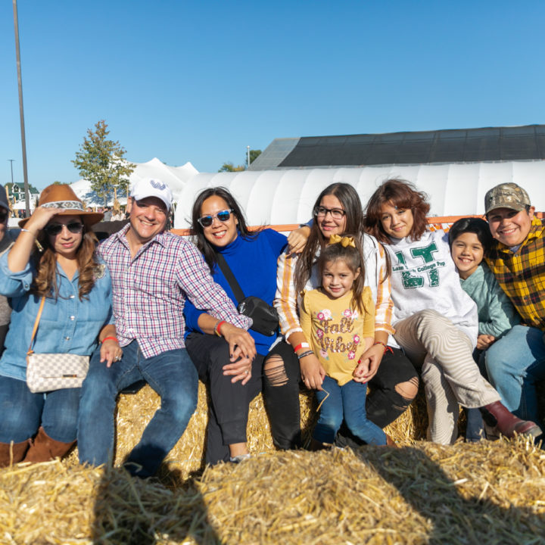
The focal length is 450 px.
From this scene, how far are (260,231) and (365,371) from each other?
4.87 ft

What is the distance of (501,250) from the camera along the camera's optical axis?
11.1 ft

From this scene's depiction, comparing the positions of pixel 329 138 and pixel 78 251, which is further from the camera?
pixel 329 138

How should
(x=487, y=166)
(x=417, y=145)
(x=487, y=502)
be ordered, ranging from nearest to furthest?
(x=487, y=502) → (x=487, y=166) → (x=417, y=145)

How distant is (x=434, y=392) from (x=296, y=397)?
964 millimetres

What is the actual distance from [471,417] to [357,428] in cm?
88

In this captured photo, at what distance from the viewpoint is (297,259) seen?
3469 mm

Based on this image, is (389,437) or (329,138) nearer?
(389,437)

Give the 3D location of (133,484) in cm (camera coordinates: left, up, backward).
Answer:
(57, -88, -186)

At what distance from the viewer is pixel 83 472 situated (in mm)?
1902

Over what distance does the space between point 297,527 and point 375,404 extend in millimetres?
1659

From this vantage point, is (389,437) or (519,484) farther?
(389,437)

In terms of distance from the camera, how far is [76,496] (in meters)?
1.79

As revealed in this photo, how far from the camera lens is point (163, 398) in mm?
2955

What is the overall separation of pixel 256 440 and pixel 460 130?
24.9m

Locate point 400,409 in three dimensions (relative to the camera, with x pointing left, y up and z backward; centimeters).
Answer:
(-89, -95, -313)

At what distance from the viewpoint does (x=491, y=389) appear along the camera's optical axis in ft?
9.46

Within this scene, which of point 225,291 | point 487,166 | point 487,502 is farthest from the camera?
point 487,166

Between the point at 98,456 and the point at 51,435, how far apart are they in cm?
42

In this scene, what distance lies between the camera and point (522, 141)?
21.1 metres

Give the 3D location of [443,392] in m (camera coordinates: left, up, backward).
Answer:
(-1.18, -0.82, -3.09)

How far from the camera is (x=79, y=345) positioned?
9.83ft

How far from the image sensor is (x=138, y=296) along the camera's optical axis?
3199mm
